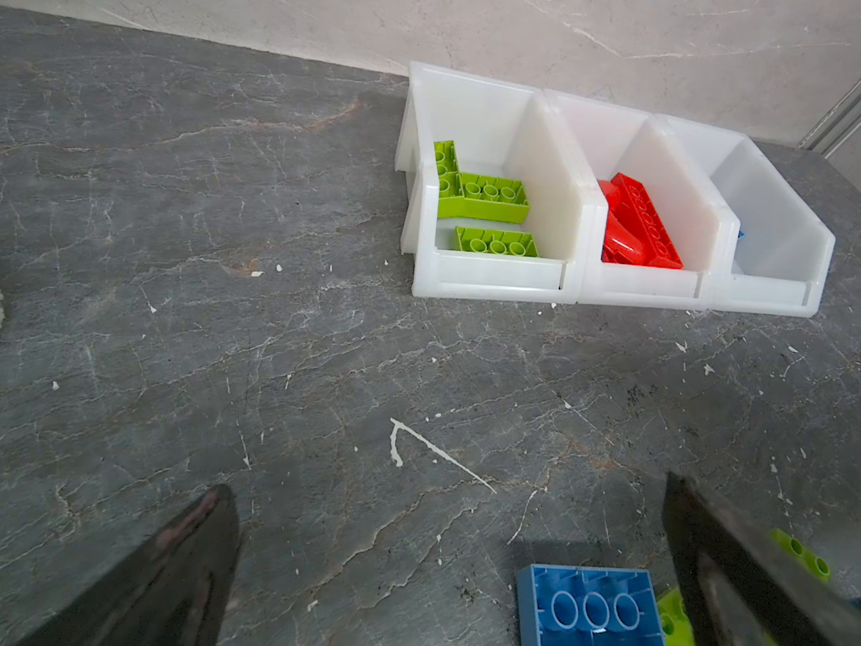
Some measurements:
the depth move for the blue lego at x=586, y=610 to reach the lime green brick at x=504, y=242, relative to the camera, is farther
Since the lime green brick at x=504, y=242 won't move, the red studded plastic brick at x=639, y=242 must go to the left in the image to meet it.
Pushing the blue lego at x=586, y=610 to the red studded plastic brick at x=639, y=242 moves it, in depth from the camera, farther
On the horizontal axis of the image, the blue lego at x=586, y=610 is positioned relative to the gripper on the right.
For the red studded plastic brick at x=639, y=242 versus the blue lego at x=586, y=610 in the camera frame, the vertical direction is up.
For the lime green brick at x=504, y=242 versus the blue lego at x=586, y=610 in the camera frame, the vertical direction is up.
